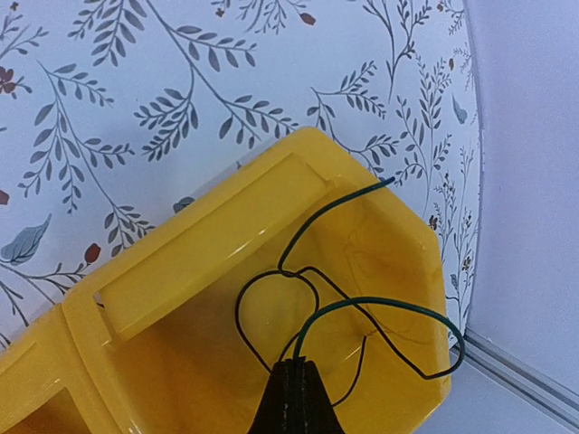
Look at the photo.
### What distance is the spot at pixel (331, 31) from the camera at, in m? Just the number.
0.14

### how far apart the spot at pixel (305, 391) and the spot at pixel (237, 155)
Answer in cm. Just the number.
10

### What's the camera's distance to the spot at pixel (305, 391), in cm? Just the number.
7

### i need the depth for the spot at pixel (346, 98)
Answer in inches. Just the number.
6

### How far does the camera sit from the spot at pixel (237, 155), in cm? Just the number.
14

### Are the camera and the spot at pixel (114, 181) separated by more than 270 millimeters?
No

